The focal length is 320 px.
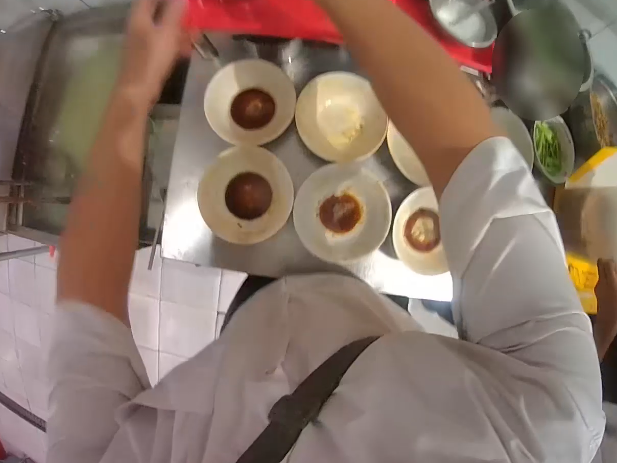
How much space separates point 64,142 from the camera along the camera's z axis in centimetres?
52.6

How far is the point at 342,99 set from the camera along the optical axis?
529 mm

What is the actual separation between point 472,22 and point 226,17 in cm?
40.6

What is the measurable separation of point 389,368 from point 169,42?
13.86 inches

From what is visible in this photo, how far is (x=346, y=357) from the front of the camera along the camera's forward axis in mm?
244

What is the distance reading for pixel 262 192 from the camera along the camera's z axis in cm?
54.6

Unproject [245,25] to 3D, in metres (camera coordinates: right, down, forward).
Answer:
(-0.095, -0.350, 0.442)

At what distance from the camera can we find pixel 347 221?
54.2 centimetres

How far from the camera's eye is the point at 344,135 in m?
0.538

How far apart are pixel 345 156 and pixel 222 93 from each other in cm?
23.9

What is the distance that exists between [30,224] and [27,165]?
14.6 centimetres

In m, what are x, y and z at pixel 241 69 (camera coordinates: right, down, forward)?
(-0.110, -0.285, 0.493)

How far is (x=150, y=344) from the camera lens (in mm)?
1426

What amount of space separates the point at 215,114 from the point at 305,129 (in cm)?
15.6

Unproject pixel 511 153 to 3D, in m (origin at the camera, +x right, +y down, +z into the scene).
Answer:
(0.168, -0.061, 0.212)

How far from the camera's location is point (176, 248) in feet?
2.872

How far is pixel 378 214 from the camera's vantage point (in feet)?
1.709
